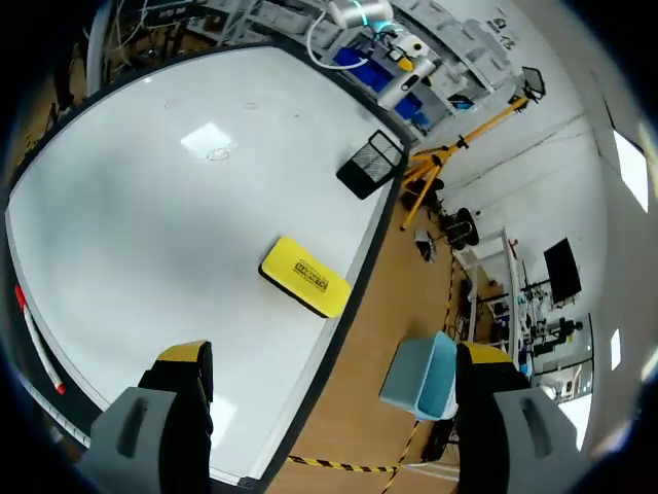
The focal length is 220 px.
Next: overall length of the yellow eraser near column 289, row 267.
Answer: 107 millimeters
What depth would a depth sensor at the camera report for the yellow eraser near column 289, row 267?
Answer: 235 millimeters
